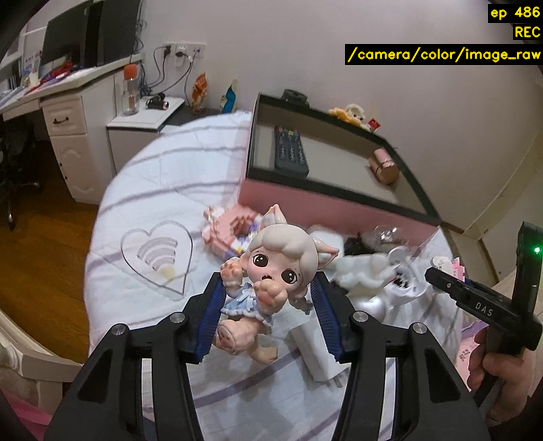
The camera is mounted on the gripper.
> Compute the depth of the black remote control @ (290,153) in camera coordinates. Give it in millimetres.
277
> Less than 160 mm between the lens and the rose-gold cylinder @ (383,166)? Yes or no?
No
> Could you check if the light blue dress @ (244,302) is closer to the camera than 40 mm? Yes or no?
No
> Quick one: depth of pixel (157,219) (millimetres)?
175
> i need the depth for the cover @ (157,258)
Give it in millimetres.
154
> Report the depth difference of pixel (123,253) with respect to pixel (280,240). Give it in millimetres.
39
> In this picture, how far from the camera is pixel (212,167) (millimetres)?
241
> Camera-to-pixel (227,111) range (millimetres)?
940
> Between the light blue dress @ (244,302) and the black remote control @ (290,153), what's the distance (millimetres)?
229
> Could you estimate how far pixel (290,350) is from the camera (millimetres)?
138
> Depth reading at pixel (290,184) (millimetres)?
186
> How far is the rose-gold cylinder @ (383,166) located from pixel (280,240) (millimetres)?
323
